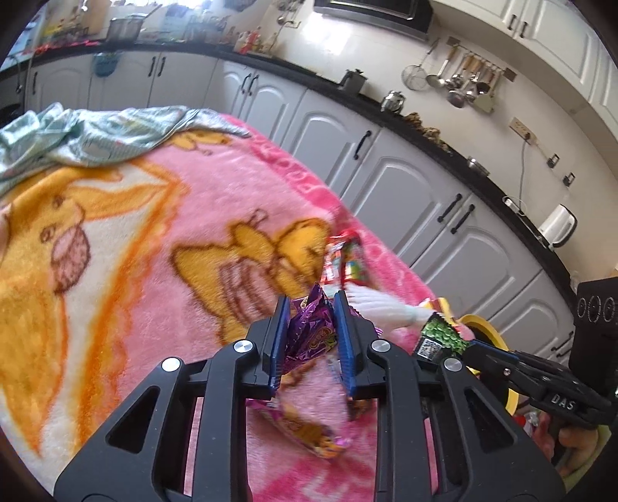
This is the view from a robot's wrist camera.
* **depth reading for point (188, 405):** 2.3 inches
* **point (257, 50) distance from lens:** 53.6 inches
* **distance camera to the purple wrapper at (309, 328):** 4.0 inches
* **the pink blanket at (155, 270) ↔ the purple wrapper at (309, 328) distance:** 6.0 inches
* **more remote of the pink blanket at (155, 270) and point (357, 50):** Point (357, 50)
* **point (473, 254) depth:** 27.2 inches
